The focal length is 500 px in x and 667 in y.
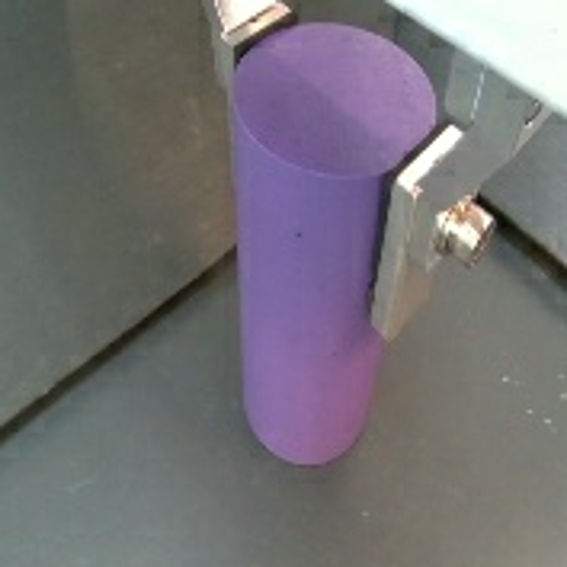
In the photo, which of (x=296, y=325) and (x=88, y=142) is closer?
(x=296, y=325)

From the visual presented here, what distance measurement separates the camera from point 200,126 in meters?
0.217

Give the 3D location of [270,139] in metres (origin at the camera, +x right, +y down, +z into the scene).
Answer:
(-0.003, -0.026, 0.124)

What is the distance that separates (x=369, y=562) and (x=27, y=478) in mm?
122

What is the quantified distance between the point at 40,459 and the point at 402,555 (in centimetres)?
13.1

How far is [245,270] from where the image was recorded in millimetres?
155

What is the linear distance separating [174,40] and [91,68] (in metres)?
0.036

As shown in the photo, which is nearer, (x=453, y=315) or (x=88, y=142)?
(x=88, y=142)

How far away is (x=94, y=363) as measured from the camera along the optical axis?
0.201 metres

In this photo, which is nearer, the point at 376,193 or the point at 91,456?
the point at 376,193

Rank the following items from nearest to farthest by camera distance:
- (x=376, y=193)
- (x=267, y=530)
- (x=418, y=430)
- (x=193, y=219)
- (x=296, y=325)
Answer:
(x=376, y=193), (x=296, y=325), (x=267, y=530), (x=418, y=430), (x=193, y=219)

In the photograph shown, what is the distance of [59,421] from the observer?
187 mm

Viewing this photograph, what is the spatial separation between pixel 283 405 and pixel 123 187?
9.0 centimetres

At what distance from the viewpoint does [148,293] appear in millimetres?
205

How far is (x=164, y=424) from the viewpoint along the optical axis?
188 millimetres

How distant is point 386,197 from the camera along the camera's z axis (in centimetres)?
12.4

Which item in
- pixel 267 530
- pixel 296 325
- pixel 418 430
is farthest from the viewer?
pixel 418 430

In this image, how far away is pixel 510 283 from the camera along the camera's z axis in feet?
0.765

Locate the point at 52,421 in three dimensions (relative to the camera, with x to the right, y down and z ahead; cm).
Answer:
(-8.7, 3.9, 18.7)

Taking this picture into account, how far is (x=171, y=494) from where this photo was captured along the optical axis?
17.4 cm

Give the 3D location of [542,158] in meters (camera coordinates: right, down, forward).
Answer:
(0.121, -0.043, 0.234)

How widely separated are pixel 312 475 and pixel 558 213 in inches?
5.77

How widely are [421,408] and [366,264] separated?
0.079 meters
